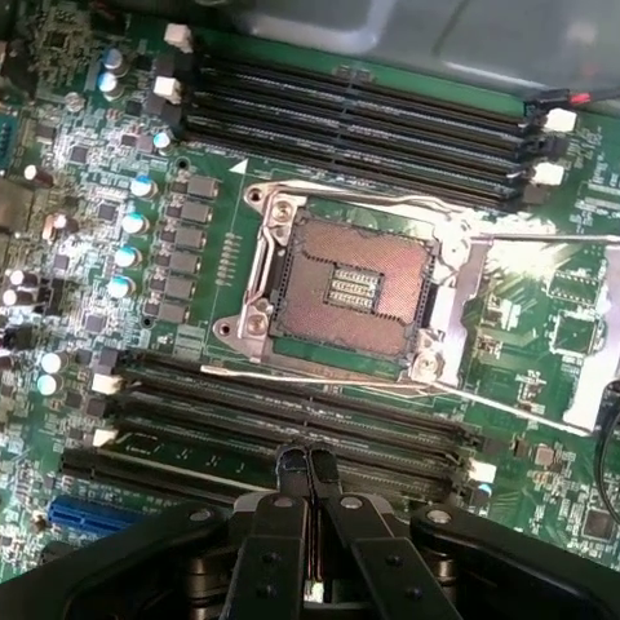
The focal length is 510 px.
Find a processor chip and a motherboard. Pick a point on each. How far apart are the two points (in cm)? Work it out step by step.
Processor chip: at (354, 283), depth: about 20.8 cm
Motherboard: at (265, 244), depth: about 20.6 cm
Gap in the image plane: about 3.9 cm
Depth gap = 20.8 - 20.6 = 0.2 cm
Straight-line distance = sqrt(gap in the image plane^2 + depth gap^2) = sqrt(3.9^2 + 0.2^2) = 3.9 cm
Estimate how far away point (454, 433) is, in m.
0.20
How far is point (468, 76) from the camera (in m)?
0.20
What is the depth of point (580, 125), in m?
0.20
